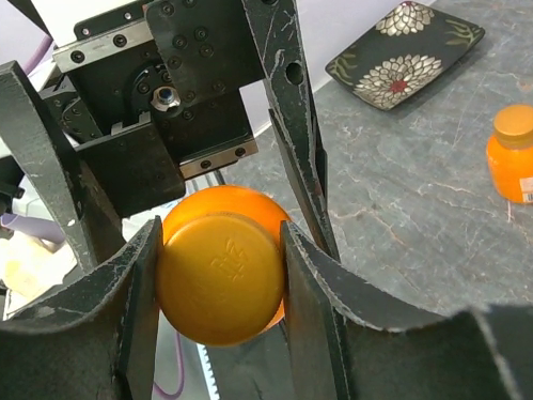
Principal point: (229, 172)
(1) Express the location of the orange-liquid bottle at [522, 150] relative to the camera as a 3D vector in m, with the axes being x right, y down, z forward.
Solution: (0.291, -0.021, 0.410)
